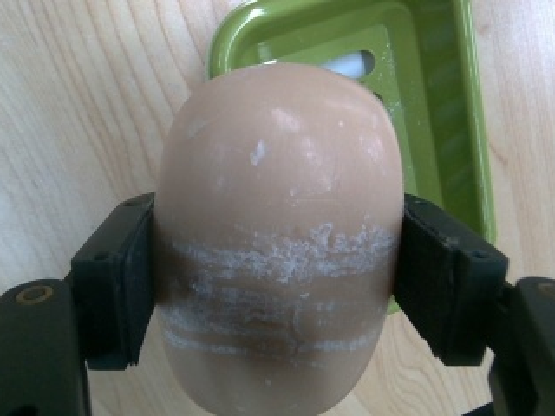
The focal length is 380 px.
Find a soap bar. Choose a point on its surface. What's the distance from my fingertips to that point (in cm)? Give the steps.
Where the fingertips would meet: pixel (280, 229), depth: about 11.2 cm
Soap bar: pixel (278, 221), depth: about 7.0 cm
Ahead = object depth - fingertip depth = 7.0 - 11.2 = -4.2 cm
Right of the fingertips: about -0.4 cm
Down from the fingertips: about -0.4 cm
Distance = sqrt(ahead^2 + right^2 + down^2) = sqrt((-4.2)^2 + (-0.4)^2 + (-0.4)^2) = 4.2 cm
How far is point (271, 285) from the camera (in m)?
0.074
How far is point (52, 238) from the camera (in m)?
0.162
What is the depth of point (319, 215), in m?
0.071
